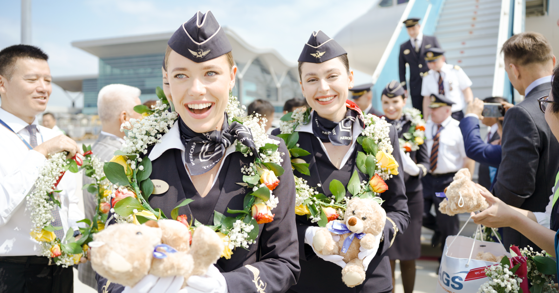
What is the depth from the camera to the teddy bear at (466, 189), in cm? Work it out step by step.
Edges: (459, 170), (483, 210)
Actual span across the line of sight ≈ 27.3 cm
Apparent span = √((483 − 459)² + (210 − 170)²) = 47 px
Focal length ≈ 340 px
Distance from the camera = focal length × actual span ÷ apparent span = 340 × 27.3 ÷ 47 = 197.5 cm
